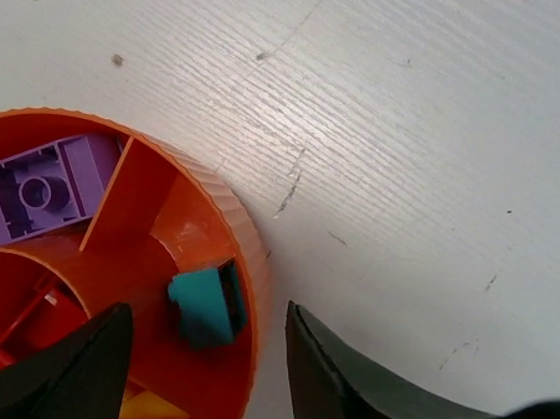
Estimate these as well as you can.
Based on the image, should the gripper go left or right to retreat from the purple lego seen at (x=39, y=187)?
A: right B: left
A: right
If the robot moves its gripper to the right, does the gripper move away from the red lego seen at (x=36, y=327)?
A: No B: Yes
B: Yes
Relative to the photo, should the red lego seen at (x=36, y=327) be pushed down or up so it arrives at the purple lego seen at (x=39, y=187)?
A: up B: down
A: up
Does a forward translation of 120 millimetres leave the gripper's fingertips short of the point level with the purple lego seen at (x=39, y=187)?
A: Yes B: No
B: No
